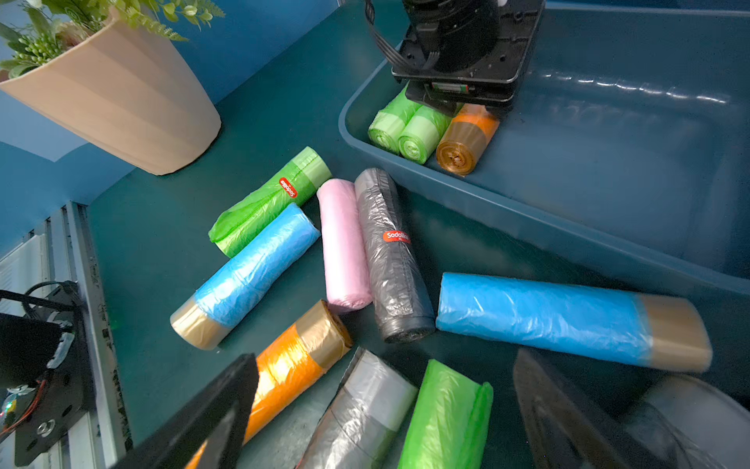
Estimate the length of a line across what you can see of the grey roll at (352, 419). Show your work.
Actual size ≈ 4.7 cm
Edges: (328, 407), (392, 440)
Size in pixels = sqrt((392 - 328)^2 + (440 - 407)^2) = 72 px
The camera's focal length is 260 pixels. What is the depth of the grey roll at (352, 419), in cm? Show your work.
Depth = focal length * actual size / size in pixels = 260 * 4.7 / 72 = 17.0 cm
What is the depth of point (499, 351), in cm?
20.7
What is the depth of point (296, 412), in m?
0.22
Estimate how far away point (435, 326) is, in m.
0.21
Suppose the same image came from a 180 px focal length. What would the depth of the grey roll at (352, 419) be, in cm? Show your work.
Depth = focal length * actual size / size in pixels = 180 * 4.7 / 72 = 11.8 cm
